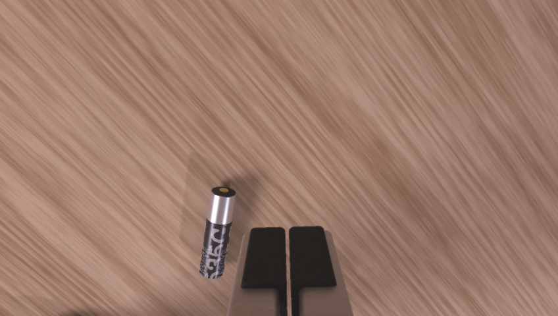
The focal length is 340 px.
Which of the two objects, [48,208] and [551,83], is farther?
[48,208]

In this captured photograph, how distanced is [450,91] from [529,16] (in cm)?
6.4

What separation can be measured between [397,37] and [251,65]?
9.5cm

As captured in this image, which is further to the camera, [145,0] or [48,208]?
[48,208]

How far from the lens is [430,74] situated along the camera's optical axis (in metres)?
0.224

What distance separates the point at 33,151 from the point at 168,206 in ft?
0.327

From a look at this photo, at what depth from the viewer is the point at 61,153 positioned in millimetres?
238

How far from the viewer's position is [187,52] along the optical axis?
0.220 meters

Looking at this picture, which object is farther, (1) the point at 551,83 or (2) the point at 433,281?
(2) the point at 433,281

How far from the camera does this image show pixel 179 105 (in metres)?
0.229

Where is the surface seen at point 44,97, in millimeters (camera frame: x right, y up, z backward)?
(-157, 40, -228)

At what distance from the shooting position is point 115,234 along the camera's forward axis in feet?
0.840

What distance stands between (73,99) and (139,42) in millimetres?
60

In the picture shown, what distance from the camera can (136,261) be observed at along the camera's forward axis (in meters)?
0.262

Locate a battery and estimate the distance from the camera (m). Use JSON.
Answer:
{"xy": [217, 232], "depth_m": 0.235}

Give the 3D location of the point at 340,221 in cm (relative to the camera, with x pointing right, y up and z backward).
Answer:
(4.6, -4.7, -25.3)

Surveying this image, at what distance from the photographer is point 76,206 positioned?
0.250m

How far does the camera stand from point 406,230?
25.5 centimetres
